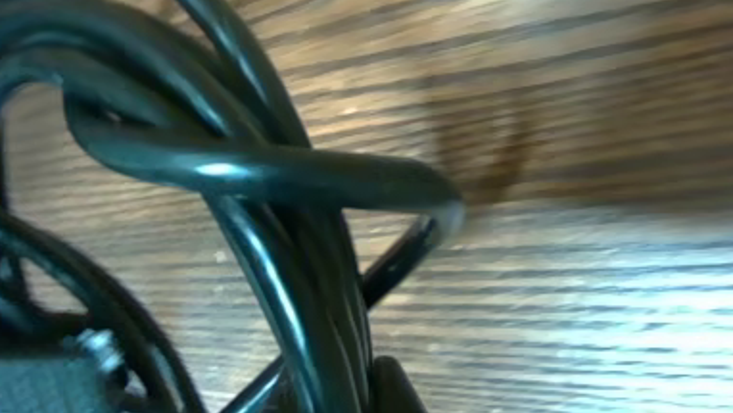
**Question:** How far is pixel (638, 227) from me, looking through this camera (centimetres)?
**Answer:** 10.7 cm.

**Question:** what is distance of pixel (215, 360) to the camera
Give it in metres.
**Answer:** Estimated at 0.177 m.

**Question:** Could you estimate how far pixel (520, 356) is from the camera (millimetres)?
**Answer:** 128 mm.

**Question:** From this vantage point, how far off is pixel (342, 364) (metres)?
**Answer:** The depth is 0.075 m.

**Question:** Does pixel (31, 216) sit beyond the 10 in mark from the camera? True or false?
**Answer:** False

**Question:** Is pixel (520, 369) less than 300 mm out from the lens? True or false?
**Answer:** True

